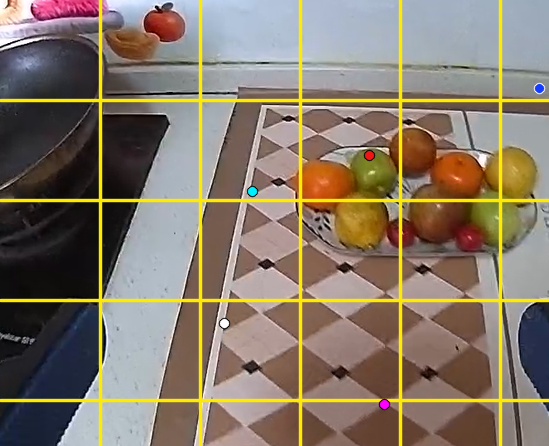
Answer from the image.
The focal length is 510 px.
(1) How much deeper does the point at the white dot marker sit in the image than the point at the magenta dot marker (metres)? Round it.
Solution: about 0.07 m
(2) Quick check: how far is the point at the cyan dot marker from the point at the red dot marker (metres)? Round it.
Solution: about 0.15 m
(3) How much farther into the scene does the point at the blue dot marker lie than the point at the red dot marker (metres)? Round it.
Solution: about 0.11 m
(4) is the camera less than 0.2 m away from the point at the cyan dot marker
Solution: no
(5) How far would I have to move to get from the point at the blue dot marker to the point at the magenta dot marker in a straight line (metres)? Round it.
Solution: about 0.52 m
